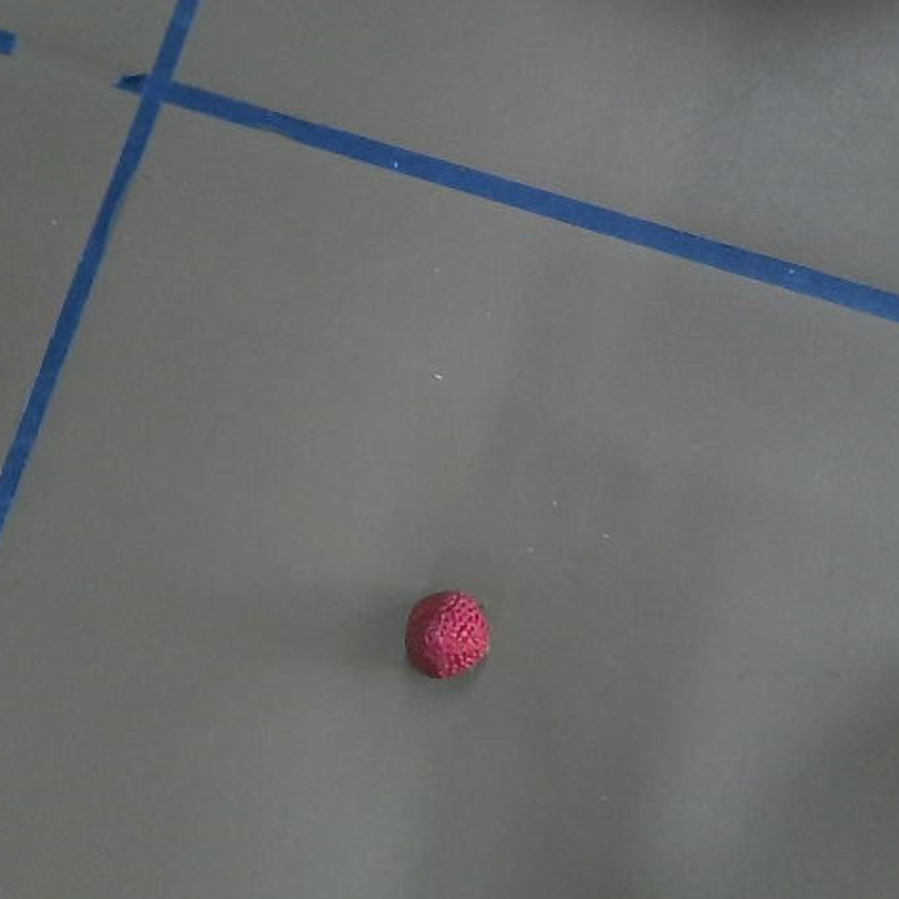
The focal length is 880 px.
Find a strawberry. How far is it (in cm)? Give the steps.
Pixel: (447, 626)
Endpoints: (447, 592), (447, 677)
Size in the image = 677 − 592 = 85 px
Actual size ≈ 3.1 cm
Depth = focal length × actual size / size in the image = 880 × 3.1 / 85 = 32.1 cm
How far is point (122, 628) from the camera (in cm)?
35.6
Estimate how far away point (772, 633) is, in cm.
32.8
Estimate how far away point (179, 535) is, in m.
0.357
